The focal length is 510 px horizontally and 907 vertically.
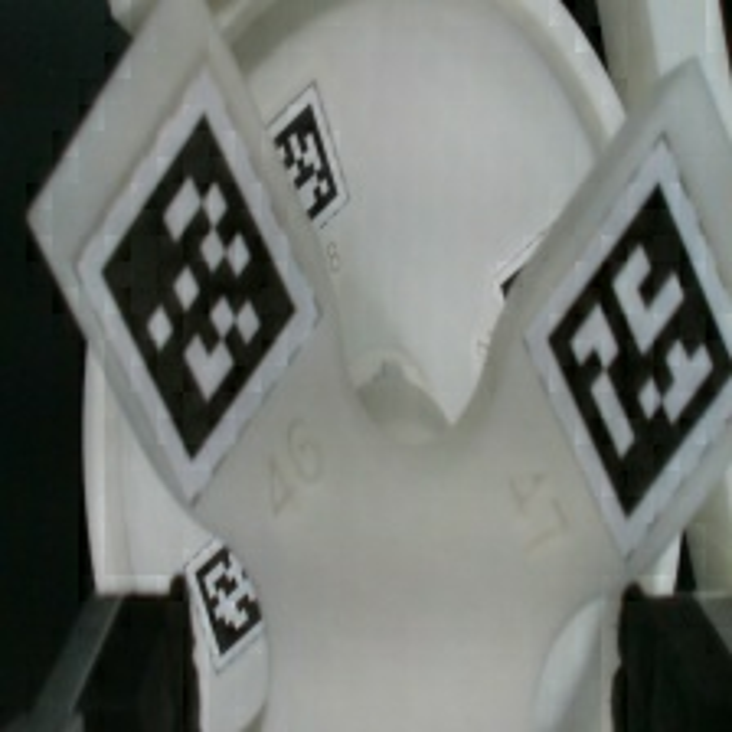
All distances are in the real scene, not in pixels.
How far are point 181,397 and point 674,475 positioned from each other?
0.245 feet

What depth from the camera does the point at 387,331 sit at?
0.611ft

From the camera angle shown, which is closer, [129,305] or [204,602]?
[129,305]

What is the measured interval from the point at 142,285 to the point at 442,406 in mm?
128

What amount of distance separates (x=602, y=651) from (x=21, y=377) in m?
0.219

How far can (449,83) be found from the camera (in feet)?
0.593

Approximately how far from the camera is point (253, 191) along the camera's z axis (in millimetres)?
74

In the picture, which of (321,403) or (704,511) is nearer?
(321,403)

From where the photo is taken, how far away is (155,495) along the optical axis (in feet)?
0.618

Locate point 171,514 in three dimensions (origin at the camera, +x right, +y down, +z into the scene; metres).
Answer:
(-0.073, 0.032, 0.189)

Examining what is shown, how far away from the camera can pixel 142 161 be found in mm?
74

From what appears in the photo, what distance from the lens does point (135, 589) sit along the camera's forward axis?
0.189m

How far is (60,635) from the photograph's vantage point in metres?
0.194

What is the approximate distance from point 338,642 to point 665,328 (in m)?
0.057

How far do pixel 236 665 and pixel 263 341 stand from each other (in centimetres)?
13.8

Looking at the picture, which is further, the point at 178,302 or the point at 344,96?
the point at 344,96

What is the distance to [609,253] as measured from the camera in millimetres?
76

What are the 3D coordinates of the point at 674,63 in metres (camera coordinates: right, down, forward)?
(0.092, -0.050, 0.157)

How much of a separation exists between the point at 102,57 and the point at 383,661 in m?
0.164

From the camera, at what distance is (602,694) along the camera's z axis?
0.186 metres

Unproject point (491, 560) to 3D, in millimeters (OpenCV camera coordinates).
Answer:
(19, 18, 81)
